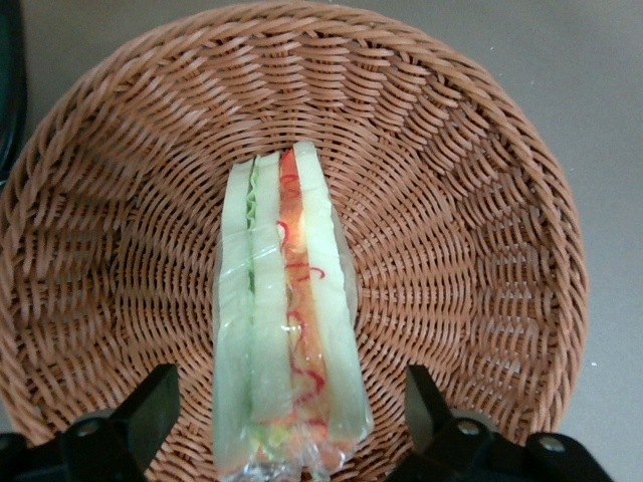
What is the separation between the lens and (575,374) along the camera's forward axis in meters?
0.194

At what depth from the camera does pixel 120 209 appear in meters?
0.222

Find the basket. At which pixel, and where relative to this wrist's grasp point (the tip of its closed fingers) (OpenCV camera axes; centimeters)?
[462, 201], offset (9.3, -7.9, 6.3)

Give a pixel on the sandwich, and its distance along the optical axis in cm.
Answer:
[285, 300], 14.3 cm

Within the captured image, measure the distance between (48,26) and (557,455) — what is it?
313mm

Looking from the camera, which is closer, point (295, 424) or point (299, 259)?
point (295, 424)

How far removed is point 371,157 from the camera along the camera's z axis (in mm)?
227

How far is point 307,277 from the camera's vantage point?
15.0 centimetres

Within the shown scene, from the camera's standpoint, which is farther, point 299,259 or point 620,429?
point 620,429

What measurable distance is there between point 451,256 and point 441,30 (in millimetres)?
139

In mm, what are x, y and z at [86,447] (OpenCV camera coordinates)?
(-59, 50, 97)

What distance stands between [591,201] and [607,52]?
9.3 centimetres

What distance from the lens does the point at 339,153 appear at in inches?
8.88

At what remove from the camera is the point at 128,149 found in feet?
0.672

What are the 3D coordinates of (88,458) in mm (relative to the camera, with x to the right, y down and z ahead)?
(-56, 50, 92)

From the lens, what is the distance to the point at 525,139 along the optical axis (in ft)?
0.616

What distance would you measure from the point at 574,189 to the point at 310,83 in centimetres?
18.0

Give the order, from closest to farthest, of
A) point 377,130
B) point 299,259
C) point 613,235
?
point 299,259, point 377,130, point 613,235

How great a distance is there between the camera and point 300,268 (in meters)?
0.152
